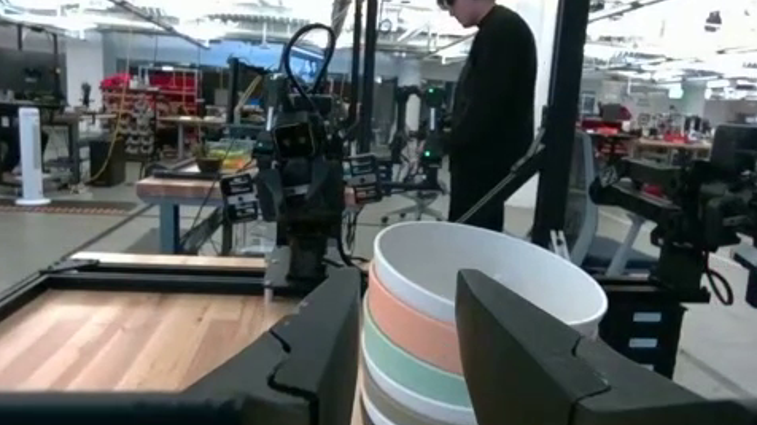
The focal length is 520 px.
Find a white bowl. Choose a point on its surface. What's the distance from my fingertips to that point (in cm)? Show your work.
Where the fingertips would meet: at (417, 295), depth ≈ 11.0 cm
White bowl: at (423, 250), depth ≈ 39.2 cm
Ahead = object depth - fingertip depth = 39.2 - 11.0 = 28.2 cm
Right of the fingertips ≈ 3.1 cm
Down from the fingertips ≈ 1.5 cm
Distance = √(ahead² + right² + down²) = √(28.2² + 3.1² + 1.5²) = 28.4 cm
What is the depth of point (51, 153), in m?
5.490
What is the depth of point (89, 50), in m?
5.464
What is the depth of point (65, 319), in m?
0.634
